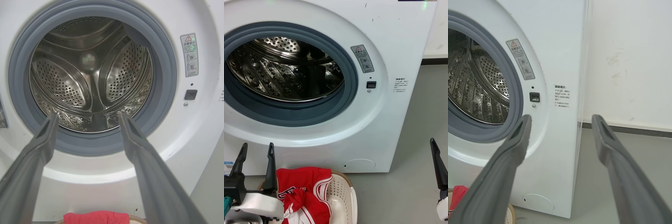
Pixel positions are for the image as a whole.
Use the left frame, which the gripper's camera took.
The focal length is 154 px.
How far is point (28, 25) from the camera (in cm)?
26.1
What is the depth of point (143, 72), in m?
0.69
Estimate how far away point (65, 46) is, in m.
0.62
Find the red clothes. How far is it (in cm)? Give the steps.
Pixel: (96, 216)
Edges: (63, 217), (128, 217)
Apparent size = 128 − 63 = 65 px
True size ≈ 17.9 cm
Depth = focal length × true size ÷ apparent size = 154 × 17.9 ÷ 65 = 42.4 cm
